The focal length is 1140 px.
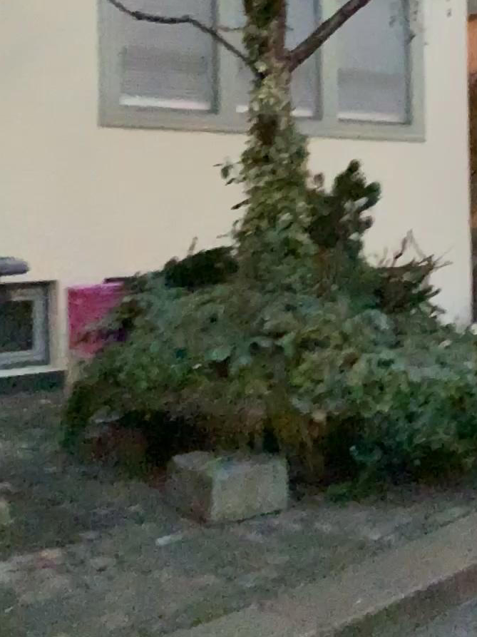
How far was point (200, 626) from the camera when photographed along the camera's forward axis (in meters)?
3.38

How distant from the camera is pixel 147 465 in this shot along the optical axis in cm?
507

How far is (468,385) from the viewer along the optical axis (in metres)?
4.88

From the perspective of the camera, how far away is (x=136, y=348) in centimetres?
501

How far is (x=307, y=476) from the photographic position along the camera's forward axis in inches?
193

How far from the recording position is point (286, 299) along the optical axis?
16.0 ft

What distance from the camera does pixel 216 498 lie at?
4.47 m

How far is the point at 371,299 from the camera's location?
4.97 m

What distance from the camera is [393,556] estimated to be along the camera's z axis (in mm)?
3986
